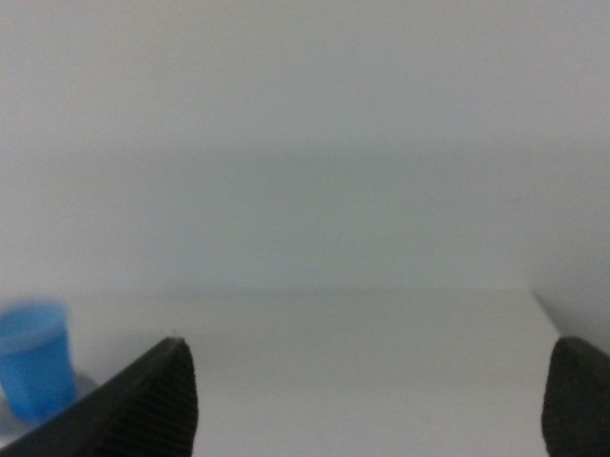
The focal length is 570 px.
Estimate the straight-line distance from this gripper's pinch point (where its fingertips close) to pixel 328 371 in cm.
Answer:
43.2

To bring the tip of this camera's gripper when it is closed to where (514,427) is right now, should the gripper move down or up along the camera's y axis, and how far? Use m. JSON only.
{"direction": "down", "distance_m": 0.127}

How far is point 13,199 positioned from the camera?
0.67 metres

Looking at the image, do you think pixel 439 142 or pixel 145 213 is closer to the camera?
pixel 439 142

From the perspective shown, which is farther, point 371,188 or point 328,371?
point 371,188

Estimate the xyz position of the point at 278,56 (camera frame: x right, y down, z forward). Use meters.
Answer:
(-0.026, -0.175, 0.588)

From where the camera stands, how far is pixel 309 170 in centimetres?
63.2

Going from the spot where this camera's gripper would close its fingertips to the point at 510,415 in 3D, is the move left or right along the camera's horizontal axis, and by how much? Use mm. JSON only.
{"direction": "right", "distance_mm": 156}

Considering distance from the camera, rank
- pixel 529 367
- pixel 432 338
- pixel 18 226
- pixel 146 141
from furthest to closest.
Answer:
1. pixel 18 226
2. pixel 146 141
3. pixel 432 338
4. pixel 529 367

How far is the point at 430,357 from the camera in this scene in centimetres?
55.3

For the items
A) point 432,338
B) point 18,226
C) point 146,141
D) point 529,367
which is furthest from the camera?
point 18,226

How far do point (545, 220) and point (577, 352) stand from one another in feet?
1.90

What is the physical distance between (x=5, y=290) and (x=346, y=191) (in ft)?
1.40

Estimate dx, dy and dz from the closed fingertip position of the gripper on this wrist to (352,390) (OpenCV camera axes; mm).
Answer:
(29, 111, 390)

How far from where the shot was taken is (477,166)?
24.41 inches

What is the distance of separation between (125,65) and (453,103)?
34.1 cm

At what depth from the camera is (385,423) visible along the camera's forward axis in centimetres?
46.5

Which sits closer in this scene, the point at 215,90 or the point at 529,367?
the point at 529,367

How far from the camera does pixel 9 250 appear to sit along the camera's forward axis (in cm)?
69.0

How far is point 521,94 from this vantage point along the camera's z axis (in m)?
0.59

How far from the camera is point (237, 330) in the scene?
2.019 ft

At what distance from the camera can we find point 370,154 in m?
0.62

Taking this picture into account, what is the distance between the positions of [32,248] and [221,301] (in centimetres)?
22.8

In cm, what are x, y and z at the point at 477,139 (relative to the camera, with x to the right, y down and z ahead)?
(18.5, -9.6, 60.9)

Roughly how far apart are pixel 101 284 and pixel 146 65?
26.7cm

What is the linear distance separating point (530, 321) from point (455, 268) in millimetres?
102

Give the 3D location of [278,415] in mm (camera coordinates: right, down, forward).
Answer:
(-22, 156, 479)
